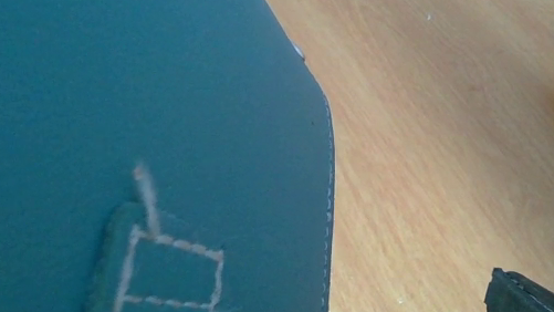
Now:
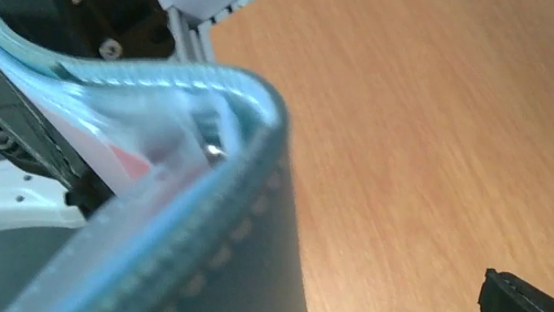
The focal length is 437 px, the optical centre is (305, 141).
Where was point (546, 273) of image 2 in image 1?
[414, 266]
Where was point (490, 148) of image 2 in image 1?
[363, 159]
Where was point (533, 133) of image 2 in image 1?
[399, 145]
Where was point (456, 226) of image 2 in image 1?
[334, 230]
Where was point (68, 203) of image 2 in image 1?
out of view
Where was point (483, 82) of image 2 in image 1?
[356, 104]
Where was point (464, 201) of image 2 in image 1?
[341, 207]
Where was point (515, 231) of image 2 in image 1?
[387, 231]
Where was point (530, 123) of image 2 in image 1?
[396, 137]
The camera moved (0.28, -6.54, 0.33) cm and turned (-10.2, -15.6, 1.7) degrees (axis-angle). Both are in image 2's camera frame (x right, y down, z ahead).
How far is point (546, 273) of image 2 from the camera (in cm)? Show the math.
Match in image 1: (414, 266)
Lens distortion: small
Without the rotation = (414, 266) rotated by (10.2, 15.6, -1.7) degrees = (550, 189)
Parallax in y = 189 - 273 = -84 px
Pixels from centre = 189 - 141 = 48 px
Depth = (focal length · move down - pixels from centre · move ahead) / parallax = (437 · (-6.54) - 48 · 0.33) / (-84) = (-2857.98 - 15.84) / (-84) = -2873.82 / (-84) = 34.2 cm
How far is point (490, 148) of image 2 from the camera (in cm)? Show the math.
Match in image 1: (363, 159)
Lens distortion: small
Without the rotation = (363, 159) rotated by (10.2, 15.6, -1.7) degrees = (493, 75)
Parallax in y = 75 - 148 = -73 px
Pixels from centre = 75 - 141 = -66 px
Depth = (focal length · move down - pixels from centre · move ahead) / parallax = (437 · (-6.54) - (-66) · 0.33) / (-73) = (-2857.98 - (-21.78)) / (-73) = -2836.2 / (-73) = 38.9 cm
